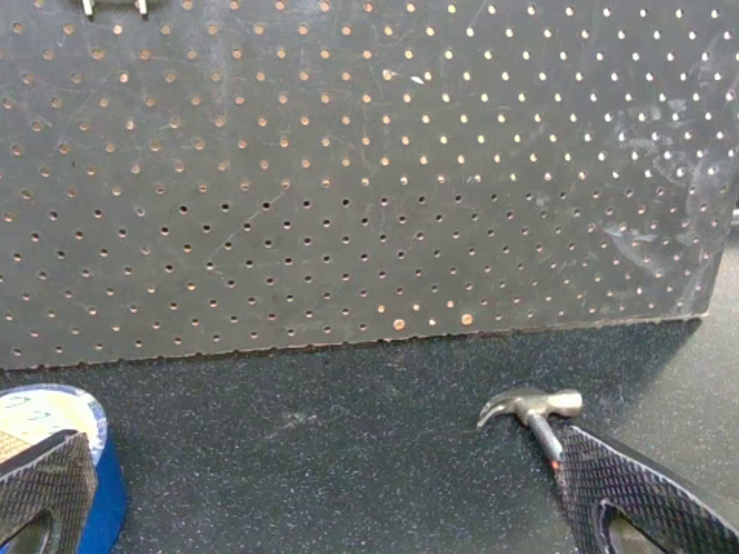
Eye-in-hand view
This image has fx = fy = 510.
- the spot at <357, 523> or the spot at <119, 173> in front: The spot at <357, 523>
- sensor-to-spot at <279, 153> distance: 30.5 cm
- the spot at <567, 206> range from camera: 36.5 cm
